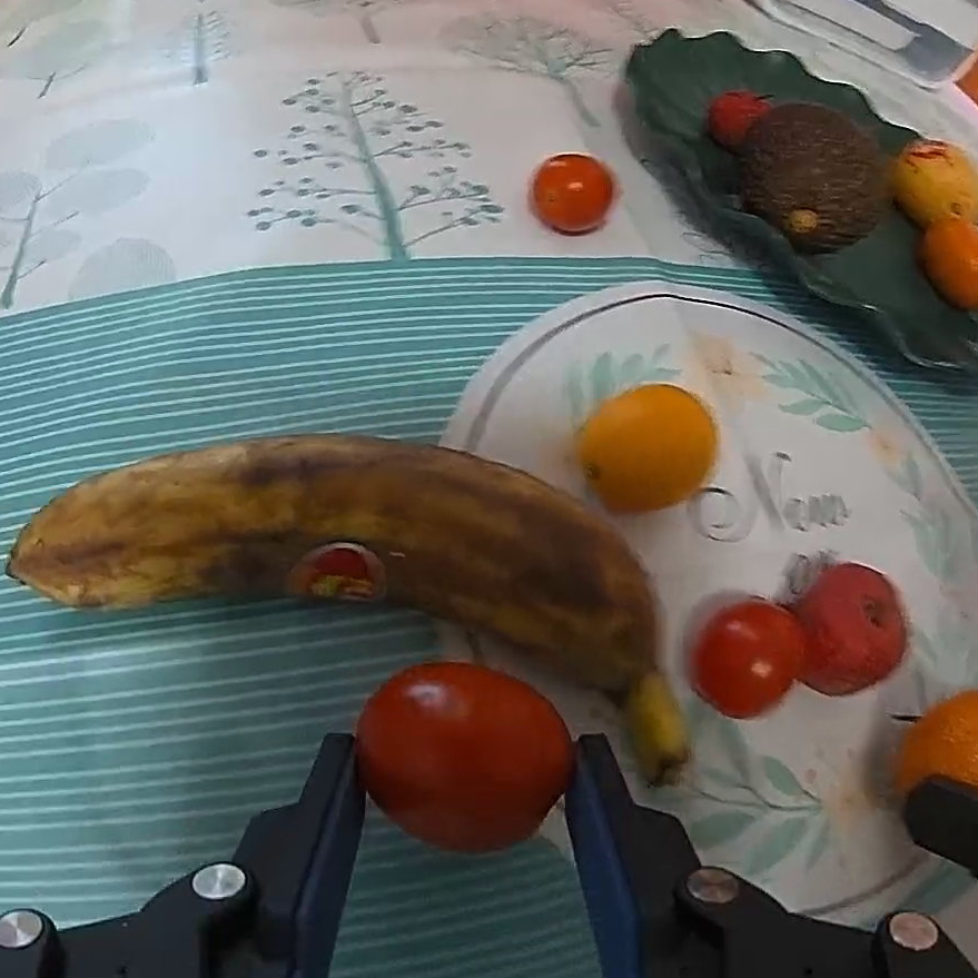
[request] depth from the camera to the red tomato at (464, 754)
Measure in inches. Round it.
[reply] about 4 inches
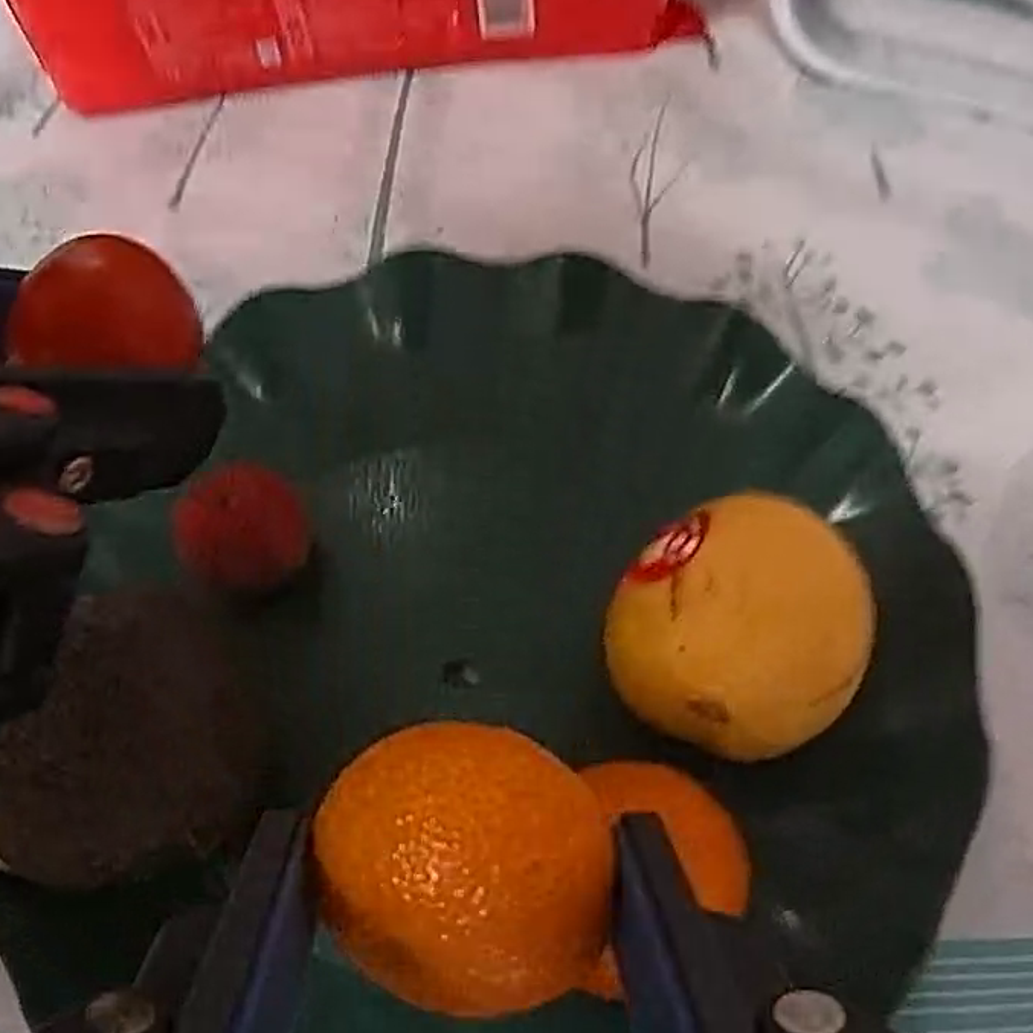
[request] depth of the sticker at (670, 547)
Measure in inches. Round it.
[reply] about 7 inches
